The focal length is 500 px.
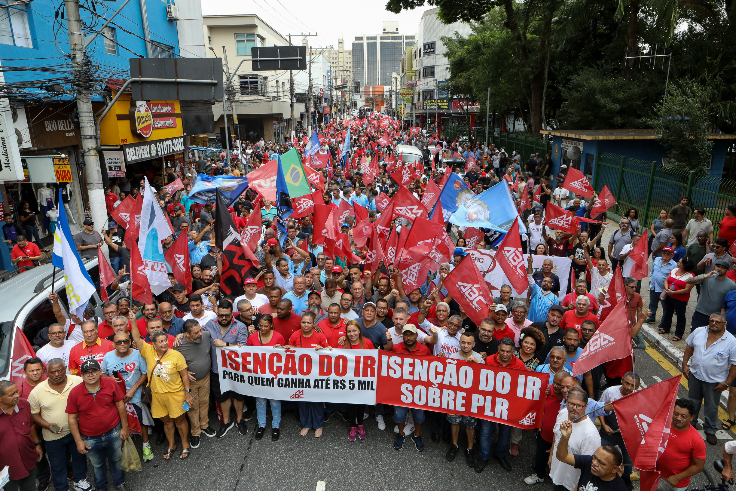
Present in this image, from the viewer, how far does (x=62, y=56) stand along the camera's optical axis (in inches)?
563

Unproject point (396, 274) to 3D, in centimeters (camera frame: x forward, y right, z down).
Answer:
(773, 44, 45)

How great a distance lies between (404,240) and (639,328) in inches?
140

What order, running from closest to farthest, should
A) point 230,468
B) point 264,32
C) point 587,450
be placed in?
point 587,450, point 230,468, point 264,32

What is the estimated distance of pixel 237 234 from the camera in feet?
27.5

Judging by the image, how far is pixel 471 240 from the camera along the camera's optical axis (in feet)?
32.4

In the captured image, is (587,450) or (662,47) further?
(662,47)

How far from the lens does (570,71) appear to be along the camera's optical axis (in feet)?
92.5

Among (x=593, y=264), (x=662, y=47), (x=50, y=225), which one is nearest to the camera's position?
(x=593, y=264)

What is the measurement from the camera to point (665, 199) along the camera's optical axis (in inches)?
586

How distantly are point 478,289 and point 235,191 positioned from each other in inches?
308

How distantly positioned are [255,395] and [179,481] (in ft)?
3.95

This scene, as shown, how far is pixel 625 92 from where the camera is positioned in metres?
22.8

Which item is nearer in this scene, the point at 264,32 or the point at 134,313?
the point at 134,313

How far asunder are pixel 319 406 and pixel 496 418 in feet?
6.99

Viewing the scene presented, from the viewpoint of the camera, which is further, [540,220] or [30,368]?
[540,220]

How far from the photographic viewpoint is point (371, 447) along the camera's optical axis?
5.96 m

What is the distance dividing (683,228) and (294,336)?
9.08 m

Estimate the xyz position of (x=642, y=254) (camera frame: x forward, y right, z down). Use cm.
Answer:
(805, 439, 14)

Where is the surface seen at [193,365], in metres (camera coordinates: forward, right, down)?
(5.82, -2.02, 1.39)

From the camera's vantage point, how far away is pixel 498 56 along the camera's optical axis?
2892cm

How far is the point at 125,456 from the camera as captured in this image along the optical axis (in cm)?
534

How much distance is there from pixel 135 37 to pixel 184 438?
19.7 m
